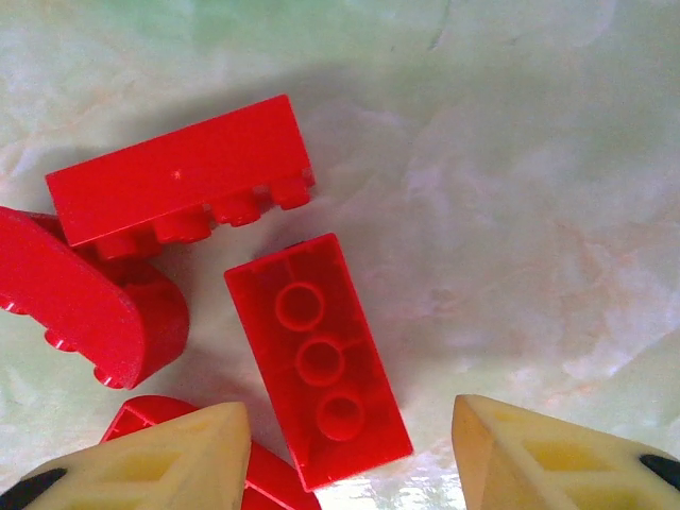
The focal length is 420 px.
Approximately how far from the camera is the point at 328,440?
0.11m

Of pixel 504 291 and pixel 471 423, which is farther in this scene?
pixel 504 291

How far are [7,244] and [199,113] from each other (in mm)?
64

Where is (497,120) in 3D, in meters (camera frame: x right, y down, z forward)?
(0.050, -0.044, 0.134)

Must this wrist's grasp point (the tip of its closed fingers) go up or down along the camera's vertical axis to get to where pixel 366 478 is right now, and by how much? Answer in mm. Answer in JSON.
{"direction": "down", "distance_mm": 37}

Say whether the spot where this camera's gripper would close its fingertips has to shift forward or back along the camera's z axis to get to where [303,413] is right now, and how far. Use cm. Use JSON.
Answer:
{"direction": "forward", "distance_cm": 2.0}

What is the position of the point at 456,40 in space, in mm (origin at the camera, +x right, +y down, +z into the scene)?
(37, -70, 133)

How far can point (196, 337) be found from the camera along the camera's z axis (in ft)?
0.44

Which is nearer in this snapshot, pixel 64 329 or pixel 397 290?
pixel 64 329

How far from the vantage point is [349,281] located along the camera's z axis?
0.367 feet

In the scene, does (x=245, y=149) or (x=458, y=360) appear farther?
(x=458, y=360)

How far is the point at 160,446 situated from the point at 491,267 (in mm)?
106

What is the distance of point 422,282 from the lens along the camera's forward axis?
0.13 metres

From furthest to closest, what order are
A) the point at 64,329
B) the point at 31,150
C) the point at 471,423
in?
1. the point at 31,150
2. the point at 64,329
3. the point at 471,423

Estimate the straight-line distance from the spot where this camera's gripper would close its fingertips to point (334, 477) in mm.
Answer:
31

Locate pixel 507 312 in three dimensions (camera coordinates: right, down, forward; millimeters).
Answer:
(54, 19, 135)

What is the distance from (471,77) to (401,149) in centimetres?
3.3

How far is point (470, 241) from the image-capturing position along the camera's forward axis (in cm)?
13.4

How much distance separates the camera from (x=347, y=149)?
5.24 inches

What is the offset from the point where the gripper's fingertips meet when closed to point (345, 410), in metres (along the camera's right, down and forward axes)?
(-0.001, 0.006, 0.021)

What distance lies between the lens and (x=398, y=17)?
13.3cm

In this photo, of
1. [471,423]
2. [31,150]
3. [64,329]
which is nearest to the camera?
[471,423]

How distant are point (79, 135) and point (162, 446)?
10.8cm

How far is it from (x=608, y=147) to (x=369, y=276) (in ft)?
0.29

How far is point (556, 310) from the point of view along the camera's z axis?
0.14 meters

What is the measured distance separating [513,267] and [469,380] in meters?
0.04

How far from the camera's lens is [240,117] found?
10.2 cm
